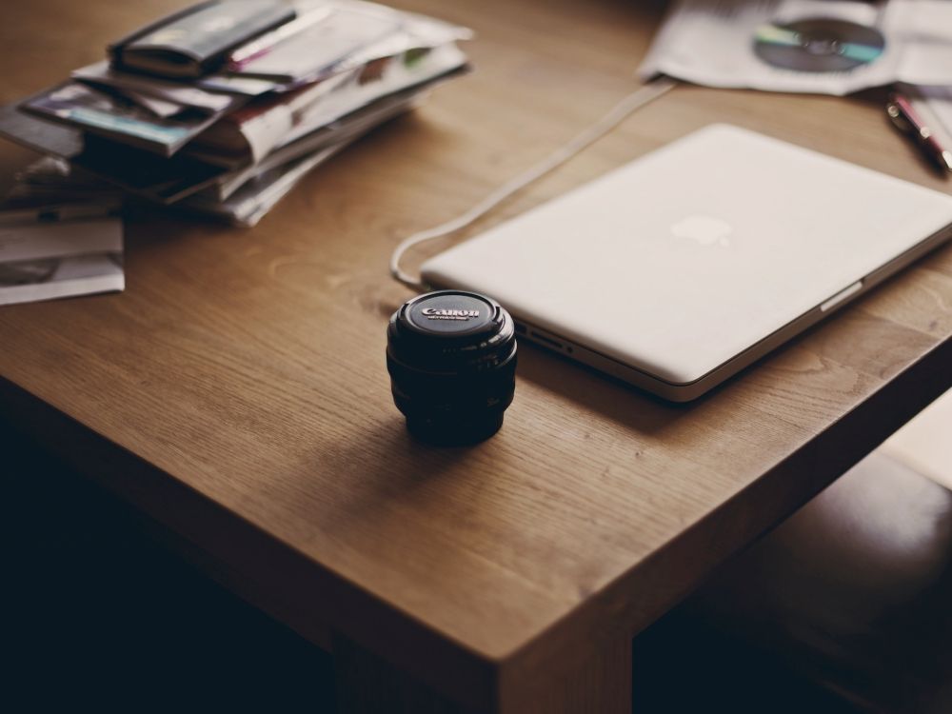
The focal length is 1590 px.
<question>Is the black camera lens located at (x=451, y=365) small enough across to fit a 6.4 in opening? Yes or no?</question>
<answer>yes</answer>
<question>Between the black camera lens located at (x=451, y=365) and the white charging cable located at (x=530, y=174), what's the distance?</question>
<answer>14 in</answer>
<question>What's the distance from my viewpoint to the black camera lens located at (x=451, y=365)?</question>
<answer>34 in</answer>
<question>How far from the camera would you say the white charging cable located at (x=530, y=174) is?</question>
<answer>47 in</answer>
